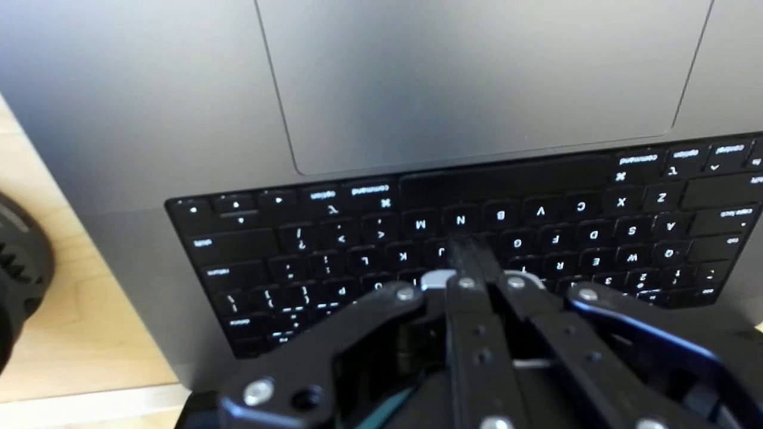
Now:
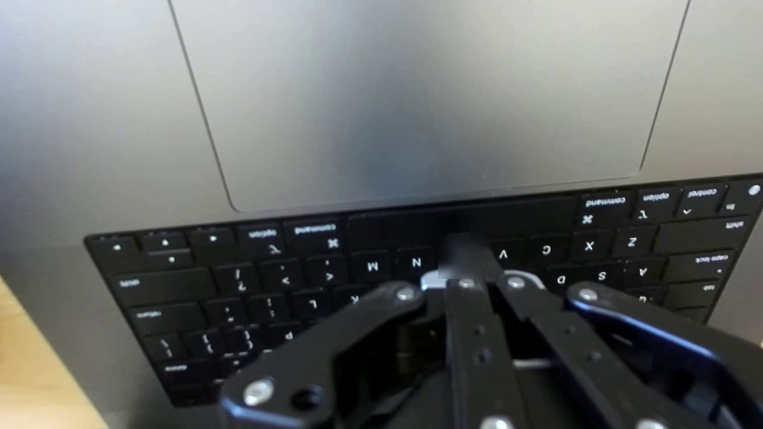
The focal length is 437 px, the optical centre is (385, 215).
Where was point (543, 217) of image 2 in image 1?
[579, 175]
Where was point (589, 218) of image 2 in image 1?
[622, 175]
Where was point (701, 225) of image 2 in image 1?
[727, 180]
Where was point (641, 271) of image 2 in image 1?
[669, 226]
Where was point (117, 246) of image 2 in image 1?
[193, 209]
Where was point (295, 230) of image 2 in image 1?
[352, 191]
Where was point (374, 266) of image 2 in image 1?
[422, 224]
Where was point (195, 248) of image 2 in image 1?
[262, 210]
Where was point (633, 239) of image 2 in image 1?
[662, 195]
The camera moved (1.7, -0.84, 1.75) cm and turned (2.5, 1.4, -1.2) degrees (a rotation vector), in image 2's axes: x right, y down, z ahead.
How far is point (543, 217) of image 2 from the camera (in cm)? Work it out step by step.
Match in image 1: (579, 175)
Lens distortion: small
Without the rotation = (579, 175) rotated by (-2.5, -1.4, 1.2) degrees = (566, 198)
Disparity in x = 566 − 543 = 23 px
Pixels from centre = 566 − 385 = 181 px
Depth = (focal length × move right − pixels from centre × move ahead) ÷ disparity = (437 × 1.7 − 181 × 1.75) ÷ 23 = (742.9 − 316.75) ÷ 23 = 426.15 ÷ 23 = 18.5 cm
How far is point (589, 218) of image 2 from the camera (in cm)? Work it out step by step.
Match in image 1: (622, 175)
Lens distortion: small
Without the rotation = (622, 175) rotated by (-2.5, -1.4, 1.2) degrees = (608, 199)
Disparity in x = 608 − 589 = 19 px
Pixels from centre = 608 − 385 = 223 px
Depth = (focal length × move right − pixels from centre × move ahead) ÷ disparity = (437 × 1.7 − 223 × 1.75) ÷ 19 = (742.9 − 390.25) ÷ 19 = 352.65 ÷ 19 = 18.6 cm
